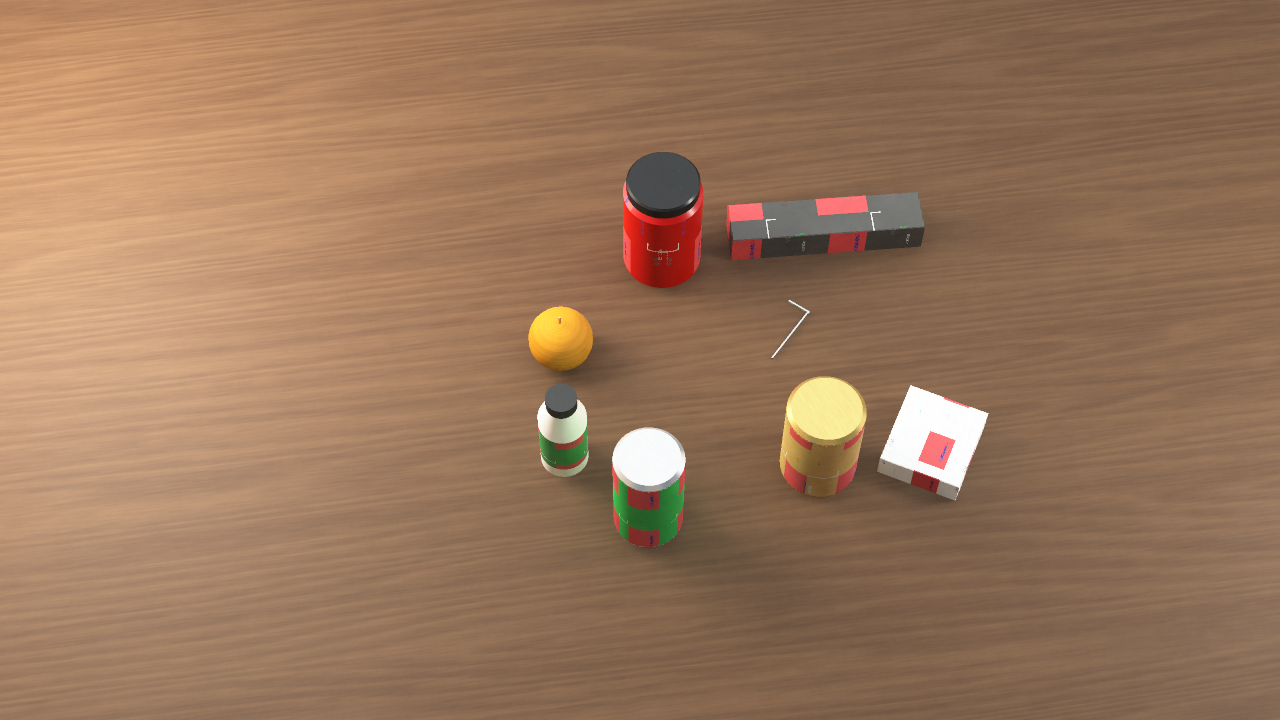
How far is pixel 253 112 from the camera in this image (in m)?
2.142

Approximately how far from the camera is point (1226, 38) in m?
2.198

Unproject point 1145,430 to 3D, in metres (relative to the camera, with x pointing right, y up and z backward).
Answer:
(0.496, -0.069, -1.939)

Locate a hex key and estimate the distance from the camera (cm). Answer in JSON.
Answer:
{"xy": [793, 330], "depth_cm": 199.5}

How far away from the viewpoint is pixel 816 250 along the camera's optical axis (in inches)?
80.32

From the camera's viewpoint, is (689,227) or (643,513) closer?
(643,513)

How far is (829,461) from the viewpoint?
1.835 m

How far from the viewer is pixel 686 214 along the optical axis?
1.926 m

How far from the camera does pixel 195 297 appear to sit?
6.619 feet

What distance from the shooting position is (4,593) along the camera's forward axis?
1846mm

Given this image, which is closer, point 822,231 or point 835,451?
point 835,451

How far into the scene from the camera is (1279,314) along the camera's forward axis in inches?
79.10

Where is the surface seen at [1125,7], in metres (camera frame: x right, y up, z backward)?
(0.545, 0.396, -2.221)

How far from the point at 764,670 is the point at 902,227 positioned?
49.5cm

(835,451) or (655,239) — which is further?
(655,239)

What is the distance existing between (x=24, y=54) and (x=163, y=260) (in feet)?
1.090

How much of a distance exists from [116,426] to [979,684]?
865 mm

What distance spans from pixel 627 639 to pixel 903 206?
54.5cm
